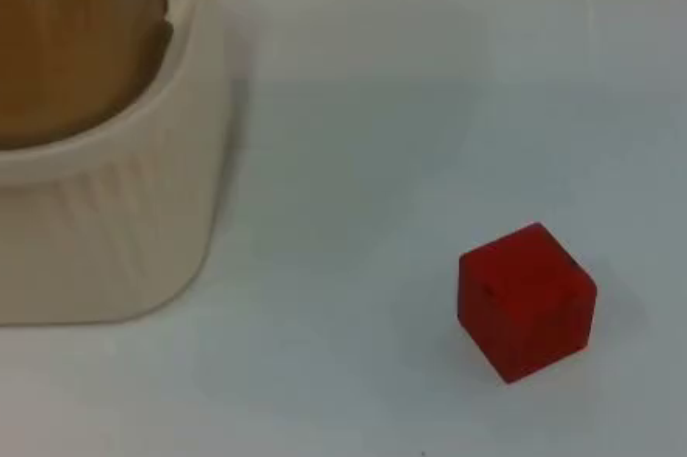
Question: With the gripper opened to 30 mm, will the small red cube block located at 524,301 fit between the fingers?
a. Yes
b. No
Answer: b.

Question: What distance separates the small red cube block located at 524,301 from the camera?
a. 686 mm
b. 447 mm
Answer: b.

